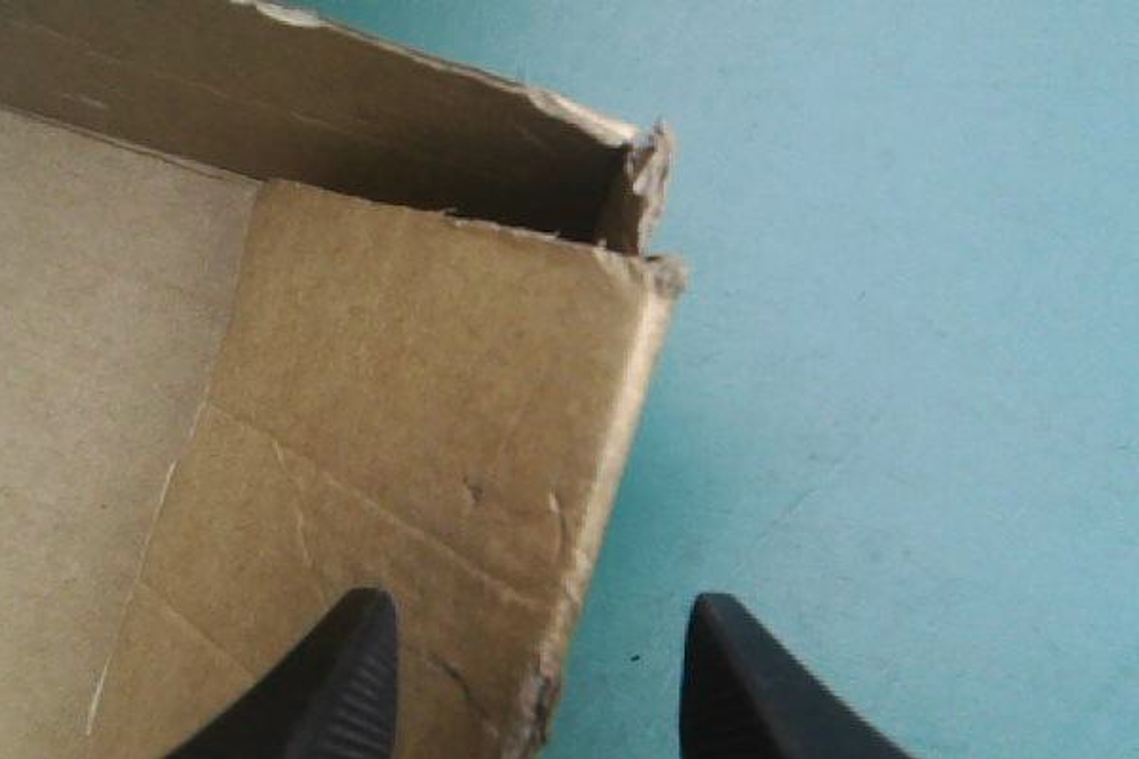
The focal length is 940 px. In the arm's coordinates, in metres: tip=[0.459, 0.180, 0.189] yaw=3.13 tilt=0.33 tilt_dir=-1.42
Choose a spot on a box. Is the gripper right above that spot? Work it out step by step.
Box: pixel (381, 331)
Where the gripper would land: (538, 659)
Gap right in the picture ≈ -0.028 m
Gap up in the picture ≈ 0.044 m
Picture right, in the arm's axes = (cos(yaw), sin(yaw)) = (cos(3.13), sin(3.13)) = (-1.000, 0.012)
Picture up, in the arm's axes = (-sin(yaw), cos(yaw)) = (-0.012, -1.000)
Move = gap right * picture right + gap up * picture up = -0.028 * (-1.000, 0.012) + 0.044 * (-0.012, -1.000) = (0.027, -0.044) m
New position = tip + move = (0.459, 0.180) + (0.027, -0.044) = (0.486, 0.136) m
Distance to move = sqrt(0.027^2 + (-0.044)^2) = 0.052 m
Lined up (within 0.02 m)? 0.052 >= 0.02, so no
